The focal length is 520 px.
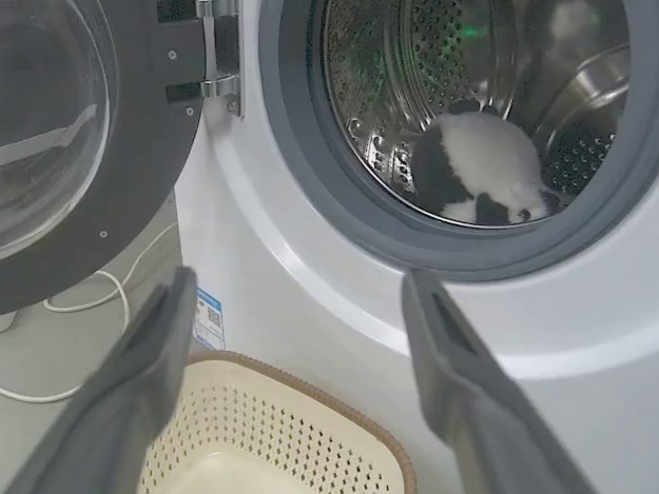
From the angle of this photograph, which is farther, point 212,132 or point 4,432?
point 4,432

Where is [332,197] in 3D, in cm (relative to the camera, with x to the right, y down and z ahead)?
(0.2, -4.8, 50.9)

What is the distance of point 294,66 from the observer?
0.493m

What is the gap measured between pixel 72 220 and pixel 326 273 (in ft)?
0.851

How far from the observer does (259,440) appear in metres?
0.628

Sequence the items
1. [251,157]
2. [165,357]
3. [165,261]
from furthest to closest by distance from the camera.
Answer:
1. [165,261]
2. [251,157]
3. [165,357]

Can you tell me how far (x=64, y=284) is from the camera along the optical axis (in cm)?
51.0

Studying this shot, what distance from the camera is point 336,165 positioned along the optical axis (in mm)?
545

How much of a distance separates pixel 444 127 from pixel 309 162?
208mm

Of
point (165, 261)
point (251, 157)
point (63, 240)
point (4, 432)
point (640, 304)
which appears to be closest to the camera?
point (640, 304)

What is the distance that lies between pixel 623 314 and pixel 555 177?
31.6 cm

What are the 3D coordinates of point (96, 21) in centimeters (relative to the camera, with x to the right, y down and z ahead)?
(-18.7, -18.2, 39.9)

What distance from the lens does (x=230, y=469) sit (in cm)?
63.5

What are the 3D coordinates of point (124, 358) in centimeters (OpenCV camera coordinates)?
(-3.4, 1.9, 8.3)

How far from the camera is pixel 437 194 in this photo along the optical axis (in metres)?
0.642

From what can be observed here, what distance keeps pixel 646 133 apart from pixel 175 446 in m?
0.567

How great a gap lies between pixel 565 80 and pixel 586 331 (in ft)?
1.375

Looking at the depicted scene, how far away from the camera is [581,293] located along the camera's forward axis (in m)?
0.384

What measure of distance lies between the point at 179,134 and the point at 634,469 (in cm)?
47.8

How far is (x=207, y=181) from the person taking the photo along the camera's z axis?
0.592 meters

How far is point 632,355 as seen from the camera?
361mm

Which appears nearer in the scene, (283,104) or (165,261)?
(283,104)
